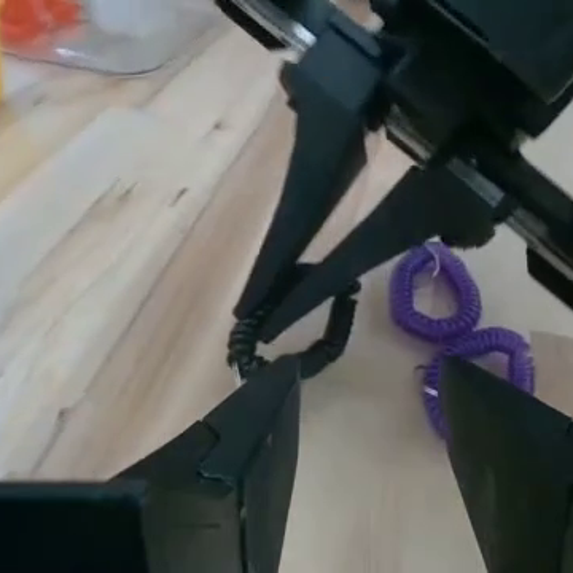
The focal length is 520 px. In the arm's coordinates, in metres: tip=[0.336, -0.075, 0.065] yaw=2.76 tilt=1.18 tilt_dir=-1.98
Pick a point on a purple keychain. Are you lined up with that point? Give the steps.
Purple keychain: pixel (470, 343)
Spot straight below the gripper: (345, 530)
Error right in the image ≈ 0.051 m
Error up in the image ≈ 0.071 m
Image right, in the arm's axes = (cos(yaw), sin(yaw)) = (cos(2.76), sin(2.76)) = (-0.928, 0.372)
Image up, in the arm's axes = (-sin(yaw), cos(yaw)) = (-0.372, -0.928)
Move = error right · image right + error up · image up = 0.051 · (-0.928, 0.372) + 0.071 · (-0.372, -0.928) = (-0.074, -0.047) m
Goal = tip + move = (0.336, -0.075) + (-0.074, -0.047) = (0.262, -0.122) m
Distance to move = √((-0.074)² + (-0.047)²) = 0.088 m
Lined up (within 0.02 m)? 0.088 ≥ 0.02, so no
